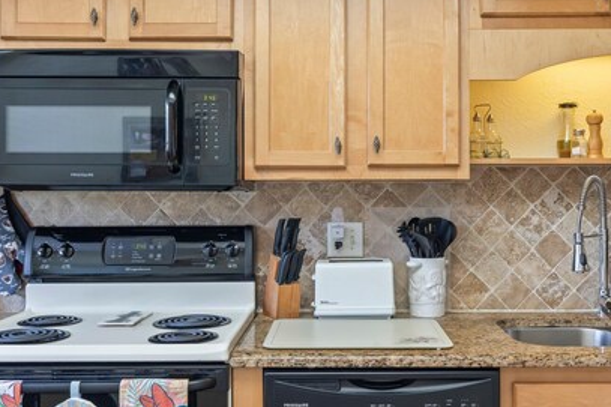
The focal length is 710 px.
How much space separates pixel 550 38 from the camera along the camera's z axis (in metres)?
2.13

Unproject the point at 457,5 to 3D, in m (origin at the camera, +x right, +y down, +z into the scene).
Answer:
(0.47, -0.61, 2.15)

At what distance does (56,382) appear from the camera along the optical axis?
1.87 metres

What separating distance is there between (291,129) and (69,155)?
2.21 feet

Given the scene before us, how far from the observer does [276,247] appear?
2397 millimetres

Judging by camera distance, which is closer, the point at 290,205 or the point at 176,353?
the point at 176,353

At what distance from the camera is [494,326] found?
2.22m

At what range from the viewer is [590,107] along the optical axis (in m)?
2.46

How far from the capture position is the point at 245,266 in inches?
96.0

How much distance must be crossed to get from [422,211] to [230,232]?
0.67 metres

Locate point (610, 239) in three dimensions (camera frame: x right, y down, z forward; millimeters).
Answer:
(1079, 128, 2450)

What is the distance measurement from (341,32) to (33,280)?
1.33m

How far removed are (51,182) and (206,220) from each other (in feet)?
1.83

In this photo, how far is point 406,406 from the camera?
6.04 ft

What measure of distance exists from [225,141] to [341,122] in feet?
1.17

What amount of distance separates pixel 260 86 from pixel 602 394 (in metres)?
1.31

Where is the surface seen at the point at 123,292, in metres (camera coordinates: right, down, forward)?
(-0.62, 0.30, 2.46)

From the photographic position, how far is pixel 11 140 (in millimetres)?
2171

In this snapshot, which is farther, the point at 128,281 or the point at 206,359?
the point at 128,281

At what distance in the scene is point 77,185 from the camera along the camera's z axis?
2.17 meters
